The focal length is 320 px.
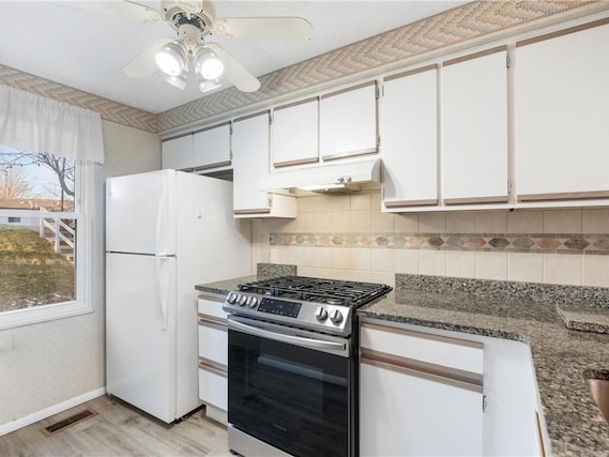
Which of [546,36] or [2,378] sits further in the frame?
[2,378]

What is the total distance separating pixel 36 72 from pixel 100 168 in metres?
0.73

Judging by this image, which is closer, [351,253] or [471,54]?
[471,54]

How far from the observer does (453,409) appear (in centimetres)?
133

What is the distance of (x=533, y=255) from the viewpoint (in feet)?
5.51

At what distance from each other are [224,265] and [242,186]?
631mm

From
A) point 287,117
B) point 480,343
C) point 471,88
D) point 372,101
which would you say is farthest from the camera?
point 287,117

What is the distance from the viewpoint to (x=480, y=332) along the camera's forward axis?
126cm

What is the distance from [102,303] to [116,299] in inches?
11.0

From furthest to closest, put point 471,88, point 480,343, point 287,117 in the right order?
point 287,117 > point 471,88 > point 480,343

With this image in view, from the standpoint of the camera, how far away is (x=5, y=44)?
1.86 m

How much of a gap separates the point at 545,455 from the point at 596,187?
1.15m

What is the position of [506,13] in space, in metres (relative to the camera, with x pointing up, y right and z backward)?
(0.98, 0.92, -1.43)

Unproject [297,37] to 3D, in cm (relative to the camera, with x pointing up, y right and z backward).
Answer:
(78, -3, -130)

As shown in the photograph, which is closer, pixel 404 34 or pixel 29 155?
pixel 404 34

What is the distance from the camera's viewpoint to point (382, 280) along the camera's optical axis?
214 centimetres

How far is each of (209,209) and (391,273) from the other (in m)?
1.39

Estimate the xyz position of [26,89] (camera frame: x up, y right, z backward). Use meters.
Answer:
(0.94, -1.88, -2.18)

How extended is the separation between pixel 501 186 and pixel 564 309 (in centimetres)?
64

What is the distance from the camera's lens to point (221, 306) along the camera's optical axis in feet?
6.85

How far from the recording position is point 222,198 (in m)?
2.48

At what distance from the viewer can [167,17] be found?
1248 millimetres

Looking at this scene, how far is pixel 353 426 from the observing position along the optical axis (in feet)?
5.06
